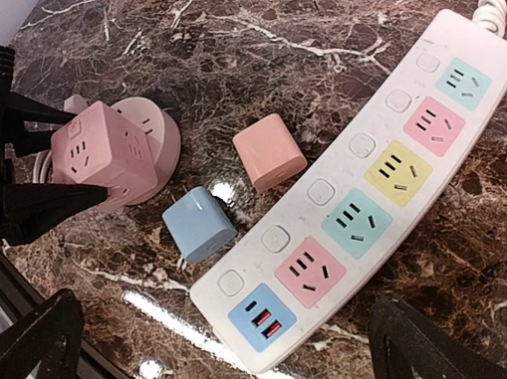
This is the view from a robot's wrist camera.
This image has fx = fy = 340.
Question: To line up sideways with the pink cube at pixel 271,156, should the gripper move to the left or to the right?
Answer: right

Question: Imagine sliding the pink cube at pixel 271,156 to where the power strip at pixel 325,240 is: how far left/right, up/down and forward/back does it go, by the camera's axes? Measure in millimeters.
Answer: right 29 millimetres, then down 50 millimetres, then back 43 millimetres

